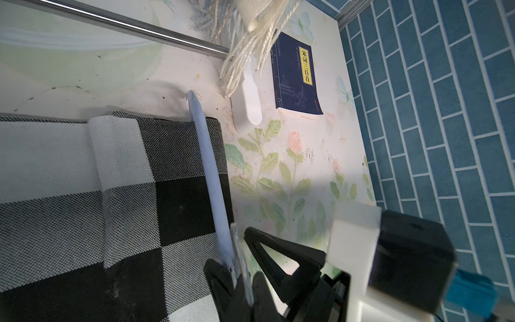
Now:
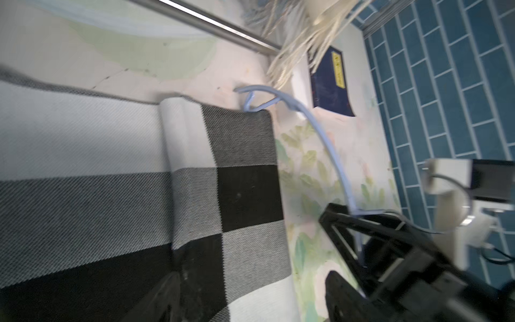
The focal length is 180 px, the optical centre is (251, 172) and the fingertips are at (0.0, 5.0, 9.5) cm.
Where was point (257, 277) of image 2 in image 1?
[202, 285]
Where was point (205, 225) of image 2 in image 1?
[141, 241]
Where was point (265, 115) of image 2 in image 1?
[212, 123]
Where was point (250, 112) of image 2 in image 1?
[194, 122]
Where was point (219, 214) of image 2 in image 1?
[157, 229]
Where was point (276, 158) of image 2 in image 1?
[225, 167]
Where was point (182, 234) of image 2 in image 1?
[114, 253]
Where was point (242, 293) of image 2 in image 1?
[185, 303]
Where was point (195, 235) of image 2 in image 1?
[130, 252]
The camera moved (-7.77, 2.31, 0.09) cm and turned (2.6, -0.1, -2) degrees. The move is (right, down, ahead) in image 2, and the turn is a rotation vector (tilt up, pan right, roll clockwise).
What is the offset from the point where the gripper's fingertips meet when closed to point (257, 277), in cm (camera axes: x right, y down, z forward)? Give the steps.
Same point in image 1: (202, 285)
Lens distortion: small
Without the rotation = (202, 285) rotated by (-2.6, 0.1, 2) degrees = (197, 295)
Disparity in x = 197 − 257 = -60 px
Pixels from centre = 197 − 251 = -54 px
Depth = (focal length × move right − pixels from centre × move ahead) / disparity = (180 × (-7.77) − (-54) × 0.09) / (-60) = (-1398.6 − (-4.86)) / (-60) = -1393.74 / (-60) = 23.2 cm
Right of the camera ≈ 0.7 cm
Down from the camera ≈ 12.5 cm
From the fingertips = (right, down, depth) − fingertips = (0.7, 12.5, 23.2) − (0.0, 5.0, 9.5) = (0.7, 7.5, 13.7) cm
Would the fingertips close on that exact spot? no
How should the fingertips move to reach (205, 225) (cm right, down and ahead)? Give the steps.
Same point in image 1: (141, 241)
Lens distortion: small
Without the rotation = (141, 241) rotated by (-2.6, 0.1, 2) degrees = (137, 246)
Disparity in x = 137 − 205 = -68 px
Pixels from centre = 137 − 251 = -114 px
Depth = (focal length × move right − pixels from centre × move ahead) / disparity = (180 × (-7.77) − (-114) × 0.09) / (-68) = (-1398.6 − (-10.26)) / (-68) = -1388.34 / (-68) = 20.4 cm
Right of the camera ≈ -5.2 cm
Down from the camera ≈ 5.6 cm
From the fingertips = (right, down, depth) − fingertips = (-5.2, 5.6, 20.4) − (0.0, 5.0, 9.5) = (-5.2, 0.6, 10.9) cm
Would the fingertips close on that exact spot? no
